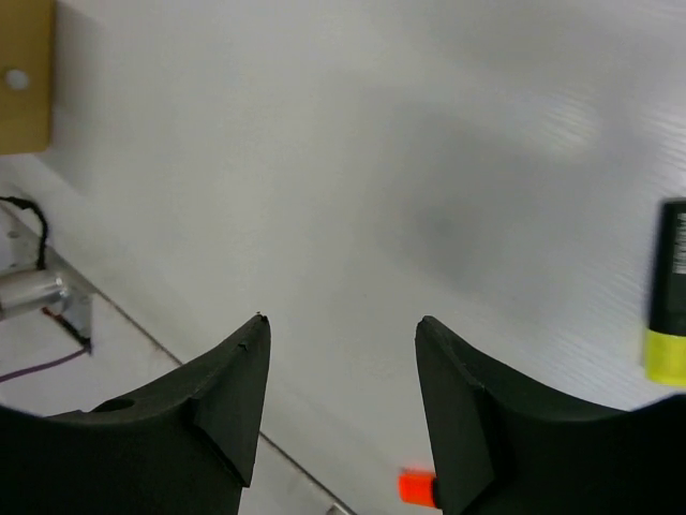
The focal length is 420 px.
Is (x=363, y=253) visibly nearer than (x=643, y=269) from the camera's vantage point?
No

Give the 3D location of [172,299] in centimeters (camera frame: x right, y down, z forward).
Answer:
(-20.6, 4.3, 48.5)

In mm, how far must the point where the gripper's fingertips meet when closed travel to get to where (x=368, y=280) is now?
194

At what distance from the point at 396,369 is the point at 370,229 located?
12.1 centimetres

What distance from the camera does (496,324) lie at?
0.298m

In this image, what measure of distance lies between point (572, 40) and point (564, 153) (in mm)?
61

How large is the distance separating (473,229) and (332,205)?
4.43 inches

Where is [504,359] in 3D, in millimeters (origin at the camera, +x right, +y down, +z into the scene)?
(110, 70, 302)

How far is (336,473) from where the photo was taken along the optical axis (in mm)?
428

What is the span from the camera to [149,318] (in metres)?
0.520

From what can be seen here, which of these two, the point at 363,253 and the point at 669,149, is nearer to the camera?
the point at 669,149

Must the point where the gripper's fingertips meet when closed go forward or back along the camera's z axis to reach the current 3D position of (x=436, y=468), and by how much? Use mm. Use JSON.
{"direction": "back", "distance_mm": 30}

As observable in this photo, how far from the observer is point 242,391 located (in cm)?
10.8

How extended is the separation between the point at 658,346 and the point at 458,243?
131 mm

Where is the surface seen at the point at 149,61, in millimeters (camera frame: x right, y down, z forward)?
(-190, -190, 395)

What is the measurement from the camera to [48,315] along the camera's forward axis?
2.153 feet

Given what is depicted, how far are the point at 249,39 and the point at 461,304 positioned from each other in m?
0.264

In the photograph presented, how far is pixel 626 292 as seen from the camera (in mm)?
251

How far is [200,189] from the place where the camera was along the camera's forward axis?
0.409 meters

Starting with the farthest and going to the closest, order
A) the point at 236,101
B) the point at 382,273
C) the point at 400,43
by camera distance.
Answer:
the point at 236,101 > the point at 382,273 > the point at 400,43

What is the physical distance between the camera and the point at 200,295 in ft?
1.494

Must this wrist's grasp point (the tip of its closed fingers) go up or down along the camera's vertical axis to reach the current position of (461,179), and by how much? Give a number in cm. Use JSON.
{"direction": "up", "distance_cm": 7.7}

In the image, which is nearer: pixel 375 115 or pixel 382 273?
pixel 375 115

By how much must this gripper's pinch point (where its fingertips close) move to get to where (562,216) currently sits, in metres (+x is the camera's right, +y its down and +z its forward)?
(0.132, -0.050, 0.108)

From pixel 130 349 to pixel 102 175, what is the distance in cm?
22.7

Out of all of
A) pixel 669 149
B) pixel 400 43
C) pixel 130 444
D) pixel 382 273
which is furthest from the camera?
pixel 382 273

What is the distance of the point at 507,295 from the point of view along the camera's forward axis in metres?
0.287
